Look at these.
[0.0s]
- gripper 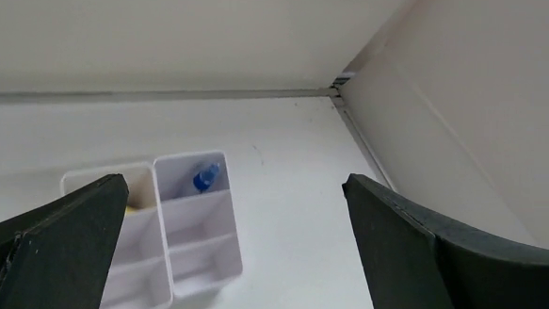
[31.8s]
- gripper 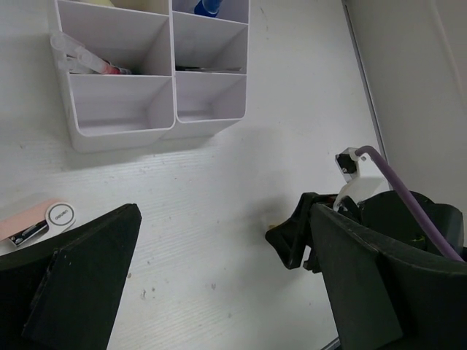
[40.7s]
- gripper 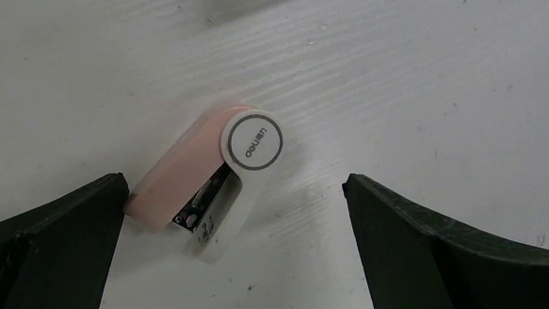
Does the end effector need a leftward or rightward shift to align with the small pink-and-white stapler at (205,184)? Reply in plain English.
In the photo, the small pink-and-white stapler at (205,184) is found to the left of the gripper.
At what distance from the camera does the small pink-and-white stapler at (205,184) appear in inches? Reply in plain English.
The camera is separated from the small pink-and-white stapler at (205,184) by 6.0 in.
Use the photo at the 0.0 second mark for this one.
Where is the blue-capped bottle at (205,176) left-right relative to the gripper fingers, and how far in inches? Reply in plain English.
I need to move sideways to line up with the blue-capped bottle at (205,176), and the move is 2.0 in left.
